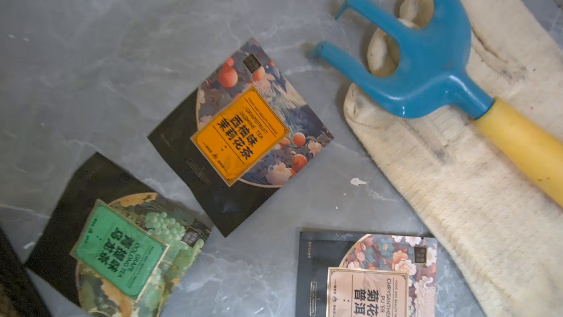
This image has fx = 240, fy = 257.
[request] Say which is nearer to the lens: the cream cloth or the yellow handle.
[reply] yellow handle
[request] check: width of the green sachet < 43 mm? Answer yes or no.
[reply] no
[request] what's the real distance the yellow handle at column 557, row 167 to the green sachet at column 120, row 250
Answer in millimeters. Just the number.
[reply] 261
